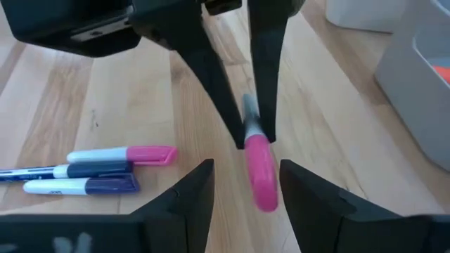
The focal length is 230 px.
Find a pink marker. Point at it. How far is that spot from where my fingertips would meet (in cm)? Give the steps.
Where the fingertips would meet: at (248, 167), depth ≈ 10.9 cm
Pink marker: at (157, 155), depth ≈ 17.6 cm
Forward = object depth − fingertip depth = 17.6 − 10.9 = 6.7 cm
Right of the fingertips ≈ -6.4 cm
Down from the fingertips ≈ 0.3 cm
Distance = √(forward² + right² + down²) = √(6.7² + (-6.4)² + 0.3²) = 9.3 cm
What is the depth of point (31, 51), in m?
0.275
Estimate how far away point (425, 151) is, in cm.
17.0
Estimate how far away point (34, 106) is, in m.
0.223
